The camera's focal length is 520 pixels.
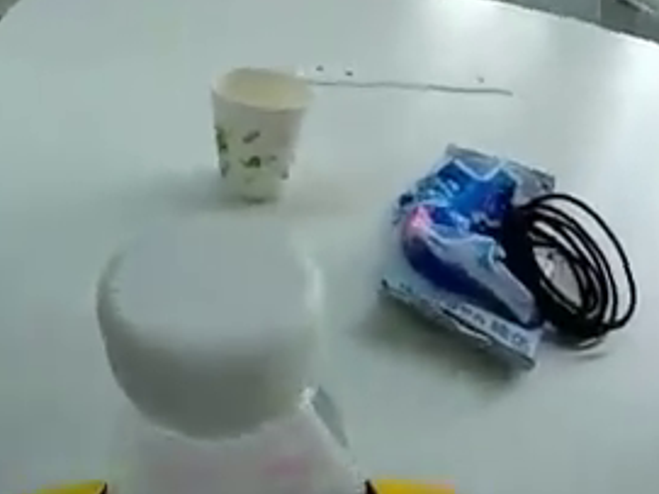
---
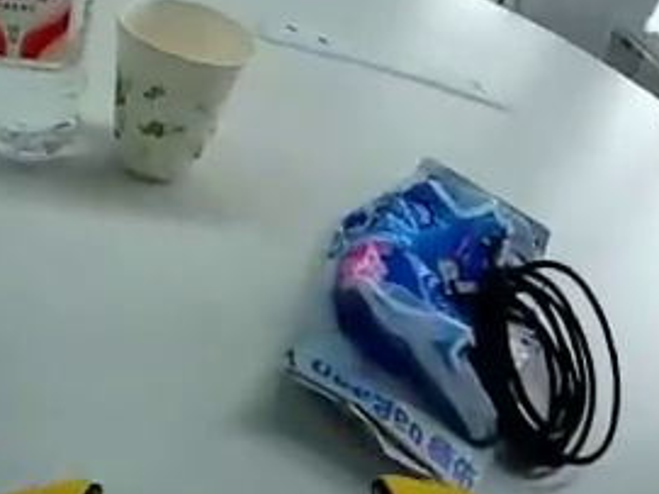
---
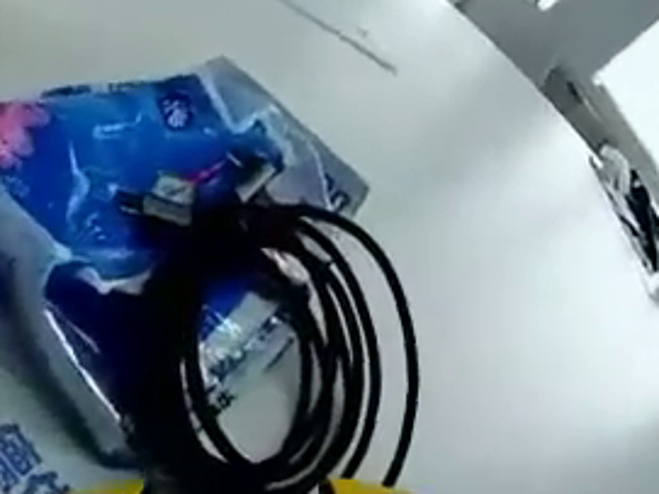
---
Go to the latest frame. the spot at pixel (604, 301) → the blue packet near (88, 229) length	26.2 inches.
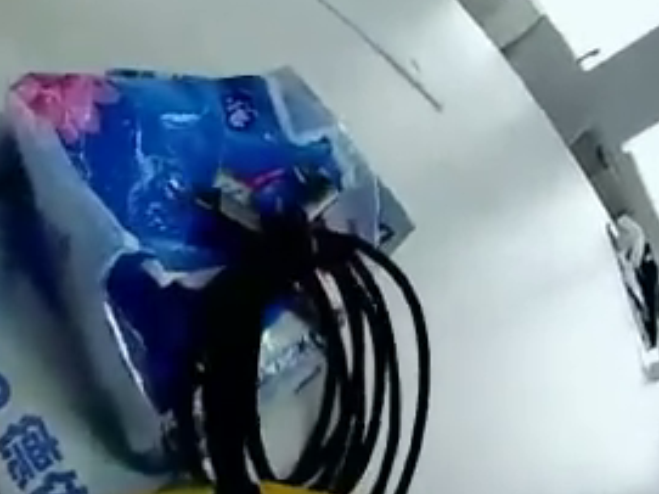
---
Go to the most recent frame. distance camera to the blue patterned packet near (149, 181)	5.2 inches.
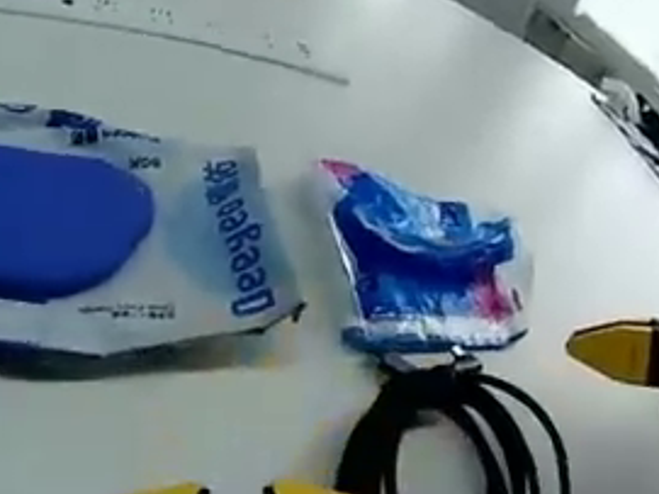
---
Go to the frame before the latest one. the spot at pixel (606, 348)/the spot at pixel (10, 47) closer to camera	The spot at pixel (10, 47).
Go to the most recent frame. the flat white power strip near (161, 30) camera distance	13.0 inches.
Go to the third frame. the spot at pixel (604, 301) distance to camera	24.5 inches.
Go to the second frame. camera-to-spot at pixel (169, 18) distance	9.6 inches.
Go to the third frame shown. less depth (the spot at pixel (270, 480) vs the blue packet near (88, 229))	The blue packet near (88, 229).
